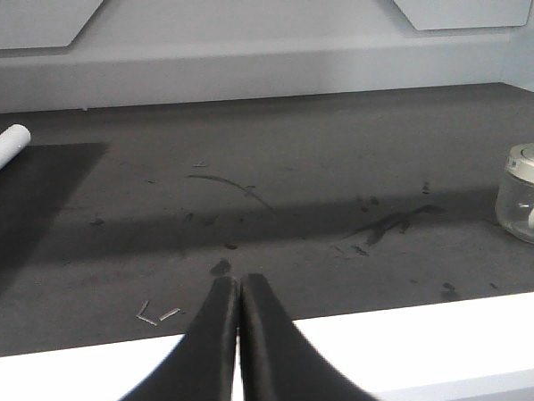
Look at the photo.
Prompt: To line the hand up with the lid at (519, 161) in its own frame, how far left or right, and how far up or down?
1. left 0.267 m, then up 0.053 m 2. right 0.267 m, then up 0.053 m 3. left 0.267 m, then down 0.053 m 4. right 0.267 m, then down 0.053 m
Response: 4. right 0.267 m, then down 0.053 m

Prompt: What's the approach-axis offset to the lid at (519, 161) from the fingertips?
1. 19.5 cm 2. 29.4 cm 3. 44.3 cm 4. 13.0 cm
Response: 2. 29.4 cm

